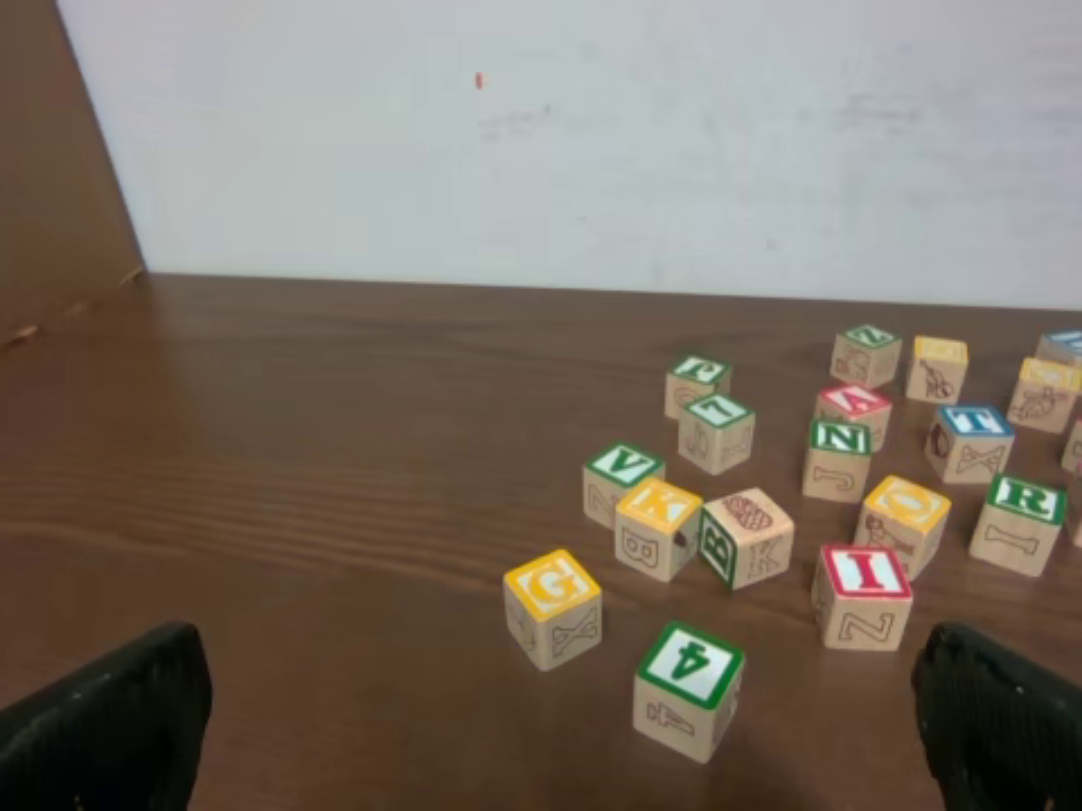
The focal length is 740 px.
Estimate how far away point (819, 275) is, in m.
0.586
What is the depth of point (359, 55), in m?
0.565
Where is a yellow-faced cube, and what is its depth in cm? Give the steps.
Position in the image: (553, 593)
Edge pixels: (530, 561), (576, 653)
Apparent size = √((576 - 530)² + (653 - 561)²) = 103 px
Actual size ≈ 4.1 cm
Depth = focal length · actual size / apparent size = 740 · 4.1 / 103 = 29.5 cm
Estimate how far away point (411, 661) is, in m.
0.300
